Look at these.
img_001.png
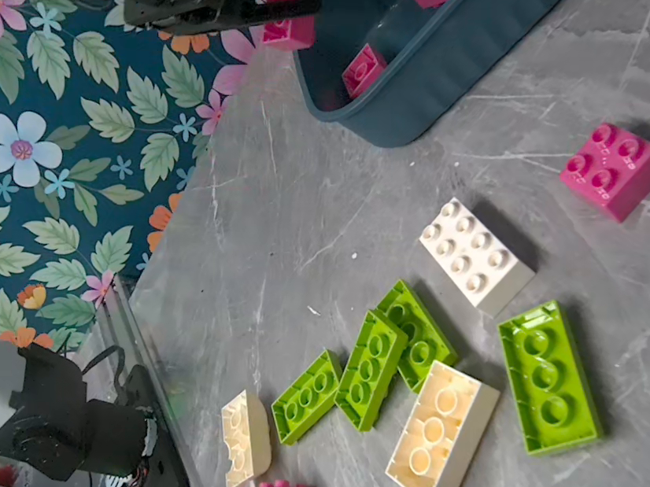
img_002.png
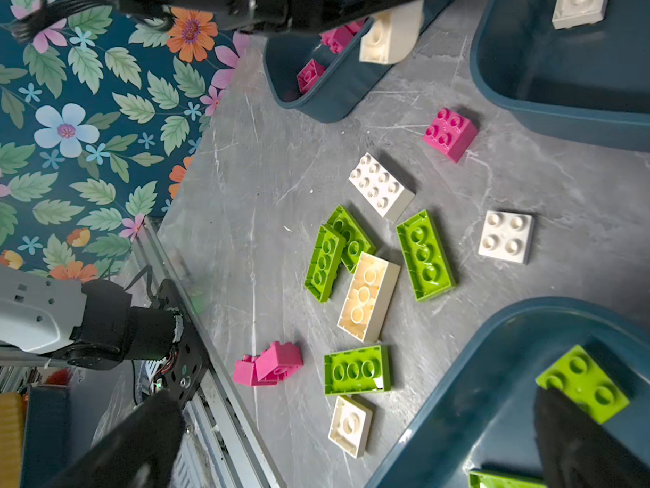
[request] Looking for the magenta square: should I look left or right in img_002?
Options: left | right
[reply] right
